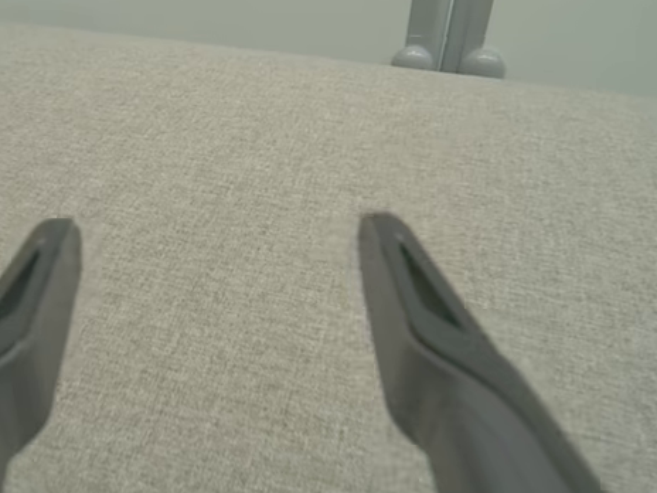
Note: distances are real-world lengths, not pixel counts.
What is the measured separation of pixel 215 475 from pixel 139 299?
0.212 feet

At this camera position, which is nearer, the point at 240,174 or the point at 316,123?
the point at 240,174

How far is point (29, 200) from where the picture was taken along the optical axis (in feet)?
0.83

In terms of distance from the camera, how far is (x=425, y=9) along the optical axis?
0.67 metres

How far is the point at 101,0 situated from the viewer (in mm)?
707

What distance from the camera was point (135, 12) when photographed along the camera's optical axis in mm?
709

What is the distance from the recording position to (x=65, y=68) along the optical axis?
34.9 cm

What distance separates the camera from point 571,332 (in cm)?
23.1

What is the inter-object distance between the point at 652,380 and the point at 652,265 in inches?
2.14

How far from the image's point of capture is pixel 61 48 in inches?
14.81

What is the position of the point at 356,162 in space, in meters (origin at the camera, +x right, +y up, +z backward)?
(0.011, 0.035, -0.294)

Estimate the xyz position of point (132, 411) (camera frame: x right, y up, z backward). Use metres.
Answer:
(-0.054, -0.046, -0.190)

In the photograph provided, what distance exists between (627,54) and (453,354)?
2.203ft

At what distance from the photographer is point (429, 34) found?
68.6 centimetres

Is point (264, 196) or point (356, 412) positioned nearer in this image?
point (356, 412)

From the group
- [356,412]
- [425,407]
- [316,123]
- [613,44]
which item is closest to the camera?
[425,407]

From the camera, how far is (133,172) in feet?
0.89

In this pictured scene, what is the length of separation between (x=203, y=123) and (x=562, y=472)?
259 mm

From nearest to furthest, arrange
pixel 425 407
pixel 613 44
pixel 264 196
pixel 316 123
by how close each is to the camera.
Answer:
1. pixel 425 407
2. pixel 264 196
3. pixel 316 123
4. pixel 613 44

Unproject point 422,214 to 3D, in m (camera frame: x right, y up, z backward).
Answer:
(0.034, 0.012, -0.268)

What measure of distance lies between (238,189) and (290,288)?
2.26 inches

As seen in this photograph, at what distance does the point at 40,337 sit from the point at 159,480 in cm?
10.5

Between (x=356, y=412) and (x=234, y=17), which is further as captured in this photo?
(x=234, y=17)
